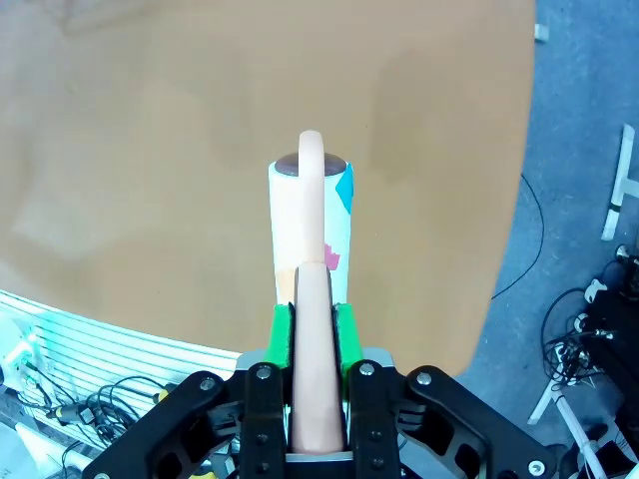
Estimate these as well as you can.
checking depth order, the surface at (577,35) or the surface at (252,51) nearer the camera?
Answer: The surface at (252,51)
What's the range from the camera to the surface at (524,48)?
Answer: 34 cm
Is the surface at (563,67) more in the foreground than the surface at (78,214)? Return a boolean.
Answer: False
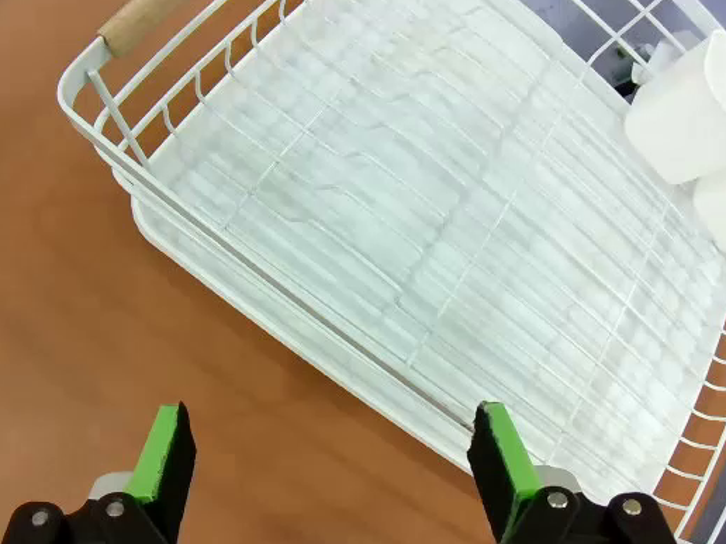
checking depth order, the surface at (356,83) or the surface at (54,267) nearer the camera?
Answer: The surface at (54,267)
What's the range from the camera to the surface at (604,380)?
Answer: 34 cm
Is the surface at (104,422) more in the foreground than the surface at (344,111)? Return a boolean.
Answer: True
